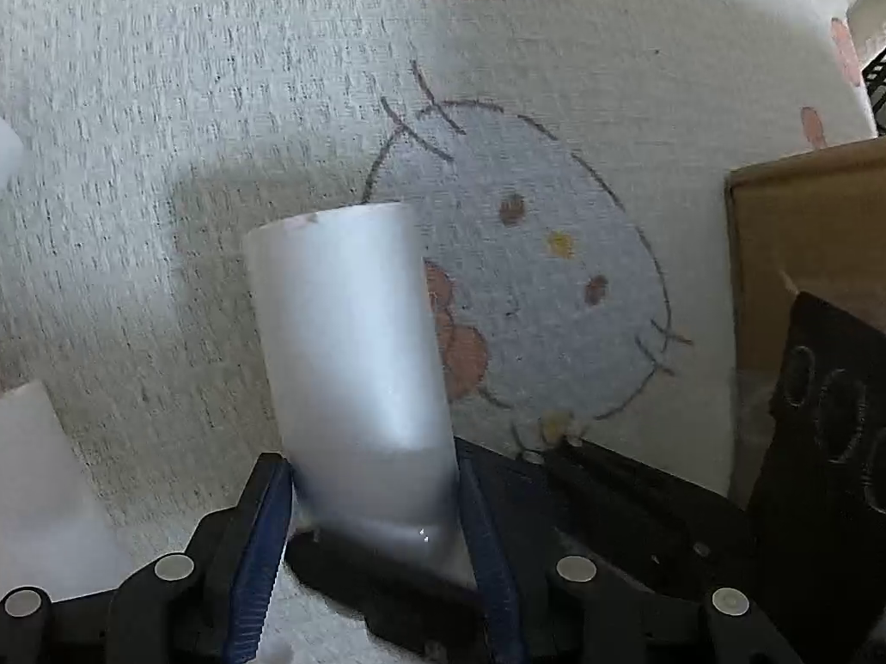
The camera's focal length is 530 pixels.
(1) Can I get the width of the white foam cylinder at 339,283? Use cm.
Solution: ~3.8 cm.
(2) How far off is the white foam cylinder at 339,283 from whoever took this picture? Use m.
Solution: ~0.104 m.
